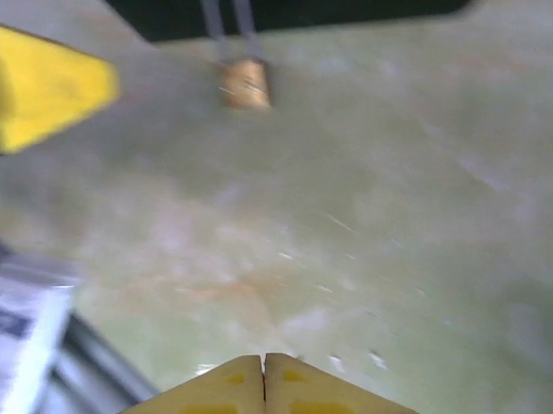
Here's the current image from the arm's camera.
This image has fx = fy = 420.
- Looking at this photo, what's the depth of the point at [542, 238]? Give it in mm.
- It's roughly 168 millimeters from the lens.
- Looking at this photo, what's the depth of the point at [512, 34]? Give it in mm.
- It's roughly 201 millimeters from the lens.
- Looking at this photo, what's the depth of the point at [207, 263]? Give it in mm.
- It's roughly 233 millimeters from the lens.
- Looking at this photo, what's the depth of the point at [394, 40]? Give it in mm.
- It's roughly 228 millimeters from the lens.
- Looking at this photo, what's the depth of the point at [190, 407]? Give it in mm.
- It's roughly 70 millimeters from the lens.
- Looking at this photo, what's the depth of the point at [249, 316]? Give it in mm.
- It's roughly 211 millimeters from the lens.
